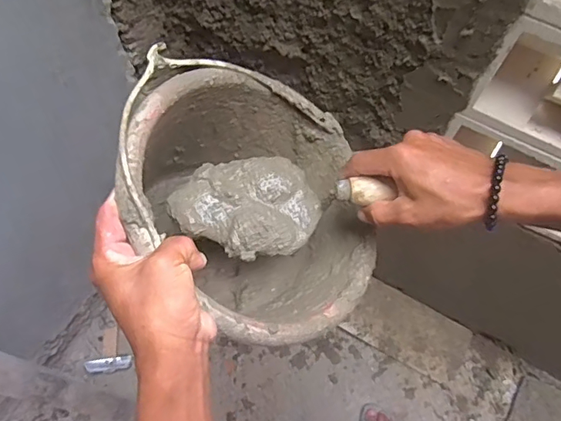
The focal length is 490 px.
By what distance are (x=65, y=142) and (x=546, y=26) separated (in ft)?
2.399

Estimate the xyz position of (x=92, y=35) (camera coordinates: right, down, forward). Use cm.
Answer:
(-29.2, -27.1, 76.3)

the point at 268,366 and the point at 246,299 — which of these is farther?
the point at 268,366

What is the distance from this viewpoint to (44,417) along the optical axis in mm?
1279

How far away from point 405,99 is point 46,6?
0.538 m

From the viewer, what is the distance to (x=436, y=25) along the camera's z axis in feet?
2.100

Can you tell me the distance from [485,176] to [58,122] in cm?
67.7

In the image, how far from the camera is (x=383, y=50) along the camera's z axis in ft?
2.372

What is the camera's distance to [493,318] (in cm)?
139.4

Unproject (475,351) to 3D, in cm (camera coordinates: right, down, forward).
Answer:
(54.6, 39.5, 137.3)

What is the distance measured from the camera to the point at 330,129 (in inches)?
19.56

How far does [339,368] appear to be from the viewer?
4.453 feet

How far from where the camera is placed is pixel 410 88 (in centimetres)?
75.7

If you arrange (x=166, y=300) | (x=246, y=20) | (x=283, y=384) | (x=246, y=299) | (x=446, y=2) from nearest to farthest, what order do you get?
(x=166, y=300)
(x=246, y=299)
(x=446, y=2)
(x=246, y=20)
(x=283, y=384)

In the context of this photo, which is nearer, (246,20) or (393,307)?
(246,20)

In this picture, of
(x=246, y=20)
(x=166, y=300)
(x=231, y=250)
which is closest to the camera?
(x=166, y=300)

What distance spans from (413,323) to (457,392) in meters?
0.209

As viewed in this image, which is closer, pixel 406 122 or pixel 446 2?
pixel 446 2

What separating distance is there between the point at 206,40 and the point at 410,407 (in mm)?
1045

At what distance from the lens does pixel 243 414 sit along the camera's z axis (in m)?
1.280

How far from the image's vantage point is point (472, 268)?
1342 millimetres

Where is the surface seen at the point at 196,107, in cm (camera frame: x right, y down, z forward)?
(-7.9, -9.7, 46.2)
